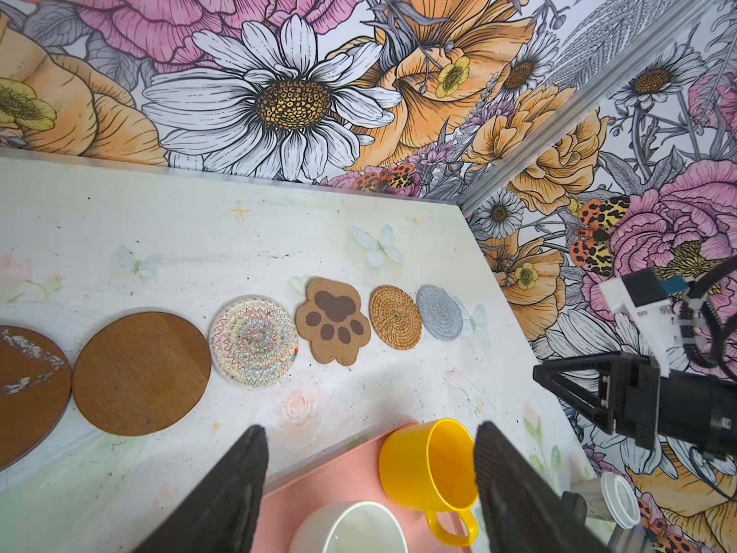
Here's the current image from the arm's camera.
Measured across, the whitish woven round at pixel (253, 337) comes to 10.3 cm.
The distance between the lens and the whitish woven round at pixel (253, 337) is 37.4 cm.
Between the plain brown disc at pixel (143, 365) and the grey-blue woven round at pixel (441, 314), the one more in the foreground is the plain brown disc.
